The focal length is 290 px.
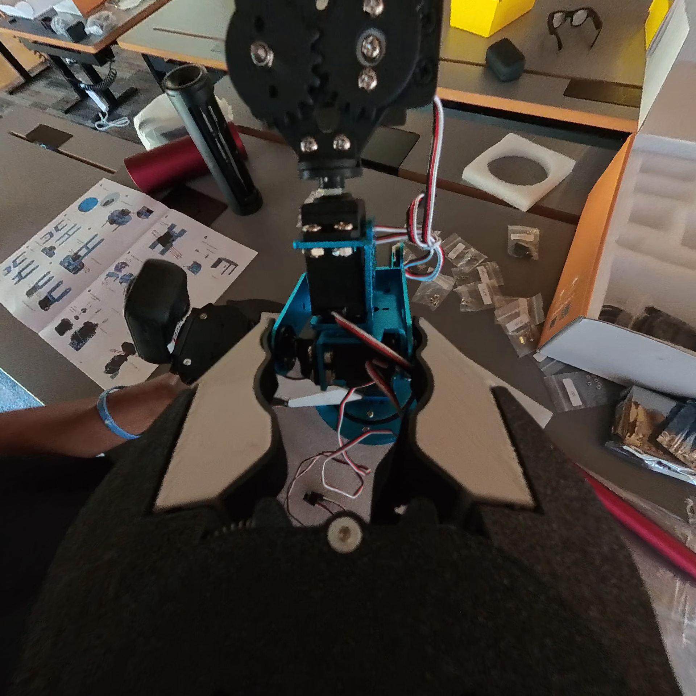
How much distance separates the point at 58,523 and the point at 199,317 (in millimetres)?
209

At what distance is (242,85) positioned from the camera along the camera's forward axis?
8.3 centimetres

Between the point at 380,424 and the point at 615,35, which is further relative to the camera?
the point at 615,35

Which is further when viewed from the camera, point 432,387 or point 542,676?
point 432,387

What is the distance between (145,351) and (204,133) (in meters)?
0.330

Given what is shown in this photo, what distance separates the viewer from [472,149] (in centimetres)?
50.4

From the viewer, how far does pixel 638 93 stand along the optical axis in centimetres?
89.5

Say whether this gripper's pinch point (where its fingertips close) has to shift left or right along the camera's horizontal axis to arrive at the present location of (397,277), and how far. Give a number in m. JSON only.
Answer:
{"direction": "right", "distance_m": 0.027}

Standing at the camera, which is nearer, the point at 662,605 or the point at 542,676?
the point at 542,676

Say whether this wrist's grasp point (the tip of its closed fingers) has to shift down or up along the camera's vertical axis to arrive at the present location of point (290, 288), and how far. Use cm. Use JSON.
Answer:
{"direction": "up", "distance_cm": 7.3}

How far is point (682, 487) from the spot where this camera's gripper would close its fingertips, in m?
0.379

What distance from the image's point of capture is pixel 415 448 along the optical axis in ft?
0.234

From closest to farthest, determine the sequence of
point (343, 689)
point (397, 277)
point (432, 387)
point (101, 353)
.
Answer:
point (343, 689)
point (432, 387)
point (397, 277)
point (101, 353)

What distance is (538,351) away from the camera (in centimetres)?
34.8

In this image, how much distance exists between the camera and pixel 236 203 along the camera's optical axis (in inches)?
18.87

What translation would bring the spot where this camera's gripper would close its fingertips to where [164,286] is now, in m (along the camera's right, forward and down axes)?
(-0.111, 0.025, -0.022)

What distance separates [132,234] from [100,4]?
116.81 inches

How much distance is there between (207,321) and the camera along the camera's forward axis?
0.841 ft

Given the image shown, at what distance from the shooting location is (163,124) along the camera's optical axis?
0.543 metres

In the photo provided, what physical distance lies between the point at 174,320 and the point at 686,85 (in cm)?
75.9

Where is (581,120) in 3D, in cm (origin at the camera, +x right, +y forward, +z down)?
(72.4, 90.7, -70.7)

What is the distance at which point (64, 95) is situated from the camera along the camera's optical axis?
3045mm

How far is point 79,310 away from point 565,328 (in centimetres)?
65.7

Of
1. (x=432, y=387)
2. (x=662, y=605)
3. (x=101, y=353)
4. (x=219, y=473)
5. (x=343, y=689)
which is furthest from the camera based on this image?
(x=101, y=353)

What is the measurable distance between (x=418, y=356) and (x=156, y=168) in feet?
2.056

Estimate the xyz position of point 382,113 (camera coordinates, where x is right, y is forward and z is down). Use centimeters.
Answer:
(1.0, 8.6, -6.9)

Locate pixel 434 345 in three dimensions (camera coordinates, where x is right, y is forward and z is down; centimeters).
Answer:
(3.2, 10.9, -0.1)
